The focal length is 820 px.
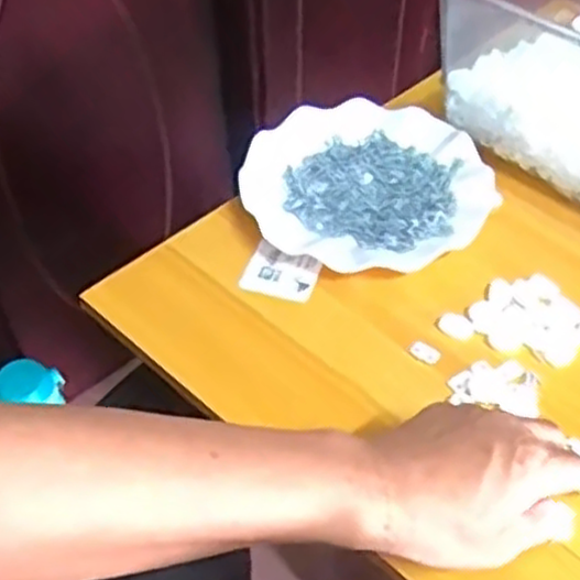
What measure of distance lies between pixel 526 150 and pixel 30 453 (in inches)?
17.79

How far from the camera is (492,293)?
561mm

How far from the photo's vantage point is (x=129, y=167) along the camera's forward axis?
2.921 feet

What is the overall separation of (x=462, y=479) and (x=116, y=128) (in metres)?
0.590

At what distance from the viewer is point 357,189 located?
2.057 ft

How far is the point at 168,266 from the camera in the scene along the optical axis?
57.5 centimetres

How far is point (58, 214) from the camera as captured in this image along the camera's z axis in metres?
0.894

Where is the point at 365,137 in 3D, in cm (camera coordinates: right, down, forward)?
(6.1, -12.3, 66.2)

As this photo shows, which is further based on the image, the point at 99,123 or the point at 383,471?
the point at 99,123

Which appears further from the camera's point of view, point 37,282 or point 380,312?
point 37,282

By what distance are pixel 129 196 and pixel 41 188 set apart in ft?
0.310

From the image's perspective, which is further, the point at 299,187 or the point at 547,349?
the point at 299,187

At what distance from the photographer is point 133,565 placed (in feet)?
1.137

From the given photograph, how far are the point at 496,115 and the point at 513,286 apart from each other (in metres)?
0.143

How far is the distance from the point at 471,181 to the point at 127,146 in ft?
1.321

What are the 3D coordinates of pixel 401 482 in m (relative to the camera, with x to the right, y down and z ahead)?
(0.053, 0.091, 0.382)

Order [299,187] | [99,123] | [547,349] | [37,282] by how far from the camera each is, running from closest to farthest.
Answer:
[547,349]
[299,187]
[99,123]
[37,282]

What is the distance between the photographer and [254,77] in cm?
99.0

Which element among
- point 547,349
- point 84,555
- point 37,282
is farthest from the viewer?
point 37,282

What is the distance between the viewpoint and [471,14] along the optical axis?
28.04 inches

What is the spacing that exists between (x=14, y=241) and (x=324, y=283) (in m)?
0.451

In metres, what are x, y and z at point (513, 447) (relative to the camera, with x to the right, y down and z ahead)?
(0.110, 0.077, 0.393)

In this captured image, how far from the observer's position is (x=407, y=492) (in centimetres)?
37.8
